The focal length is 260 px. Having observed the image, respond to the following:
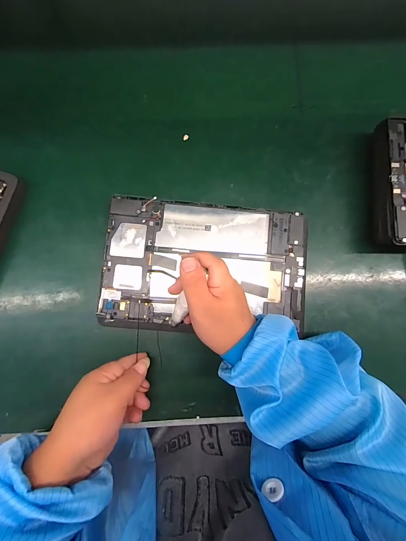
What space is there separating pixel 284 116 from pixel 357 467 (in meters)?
0.406

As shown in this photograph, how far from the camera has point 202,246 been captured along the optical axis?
32.7 cm

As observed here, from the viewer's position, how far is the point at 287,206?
1.130ft

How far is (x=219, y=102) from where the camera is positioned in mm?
357

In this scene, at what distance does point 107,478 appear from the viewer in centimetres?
23.7

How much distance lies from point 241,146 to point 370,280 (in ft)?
0.794

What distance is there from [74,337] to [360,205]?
0.397 meters

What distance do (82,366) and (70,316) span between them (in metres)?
0.062

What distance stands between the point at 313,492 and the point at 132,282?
0.868 ft

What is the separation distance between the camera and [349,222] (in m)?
0.343

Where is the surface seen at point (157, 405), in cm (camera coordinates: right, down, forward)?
(-5.5, 16.0, 31.5)

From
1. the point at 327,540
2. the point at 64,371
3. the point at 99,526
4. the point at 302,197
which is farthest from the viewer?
the point at 302,197

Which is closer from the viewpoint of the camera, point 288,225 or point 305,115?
point 288,225

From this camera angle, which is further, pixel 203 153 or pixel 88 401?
pixel 203 153

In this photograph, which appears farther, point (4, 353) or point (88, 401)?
point (4, 353)

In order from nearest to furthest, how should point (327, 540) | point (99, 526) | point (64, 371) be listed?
point (327, 540) < point (99, 526) < point (64, 371)

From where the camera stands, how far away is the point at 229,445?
1.038ft

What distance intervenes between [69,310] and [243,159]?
29.6 centimetres

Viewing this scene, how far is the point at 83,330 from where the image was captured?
324 mm

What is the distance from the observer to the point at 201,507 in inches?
9.43

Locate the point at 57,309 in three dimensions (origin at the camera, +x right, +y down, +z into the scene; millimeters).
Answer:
(-181, 48, 329)

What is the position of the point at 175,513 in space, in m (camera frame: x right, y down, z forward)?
(-0.025, 0.218, 0.237)

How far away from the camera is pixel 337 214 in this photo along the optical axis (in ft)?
1.129
